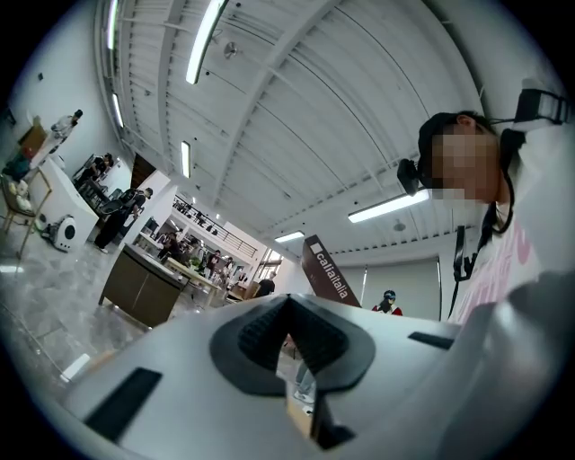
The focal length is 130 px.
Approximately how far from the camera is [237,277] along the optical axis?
14.609ft

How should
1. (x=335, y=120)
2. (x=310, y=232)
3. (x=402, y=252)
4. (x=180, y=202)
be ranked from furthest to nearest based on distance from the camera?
(x=180, y=202) > (x=310, y=232) > (x=402, y=252) > (x=335, y=120)

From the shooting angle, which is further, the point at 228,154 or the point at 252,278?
the point at 252,278

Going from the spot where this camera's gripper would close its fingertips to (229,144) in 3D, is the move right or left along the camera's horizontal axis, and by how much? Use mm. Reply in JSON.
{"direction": "left", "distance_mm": 887}

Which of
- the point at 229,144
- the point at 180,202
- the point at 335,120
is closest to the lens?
the point at 335,120

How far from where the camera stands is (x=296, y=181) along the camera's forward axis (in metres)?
2.172

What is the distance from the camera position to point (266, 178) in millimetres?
2364

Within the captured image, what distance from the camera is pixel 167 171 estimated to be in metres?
2.942

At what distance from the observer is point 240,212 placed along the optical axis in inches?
150.09

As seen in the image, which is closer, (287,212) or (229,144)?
(229,144)

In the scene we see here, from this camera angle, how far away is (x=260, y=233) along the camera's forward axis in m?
4.302

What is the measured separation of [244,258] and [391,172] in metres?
4.481

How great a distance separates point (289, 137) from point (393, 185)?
60.05 inches

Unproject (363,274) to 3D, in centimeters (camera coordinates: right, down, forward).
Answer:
(182.2, 114.0, 294.2)

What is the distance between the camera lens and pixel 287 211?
298.0 cm

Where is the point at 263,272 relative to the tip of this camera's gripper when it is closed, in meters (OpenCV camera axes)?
(-0.856, 1.508, 4.389)

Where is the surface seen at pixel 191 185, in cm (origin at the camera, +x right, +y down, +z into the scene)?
(-269.8, -118.1, 323.4)

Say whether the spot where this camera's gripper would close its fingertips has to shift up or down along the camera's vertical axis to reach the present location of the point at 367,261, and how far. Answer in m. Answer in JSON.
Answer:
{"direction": "down", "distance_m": 0.741}

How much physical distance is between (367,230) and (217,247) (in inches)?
172.63

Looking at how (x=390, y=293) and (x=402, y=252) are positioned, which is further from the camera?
(x=402, y=252)

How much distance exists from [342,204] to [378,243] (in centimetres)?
151.1

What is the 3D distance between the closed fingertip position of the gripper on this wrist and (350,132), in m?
1.753

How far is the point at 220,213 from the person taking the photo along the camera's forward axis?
3833mm

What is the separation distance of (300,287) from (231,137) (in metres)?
4.129

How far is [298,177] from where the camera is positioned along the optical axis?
209.6 centimetres

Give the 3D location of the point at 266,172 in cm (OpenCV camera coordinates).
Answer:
(-37.9, -96.7, 223.5)

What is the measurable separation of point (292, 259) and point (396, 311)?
3497 mm
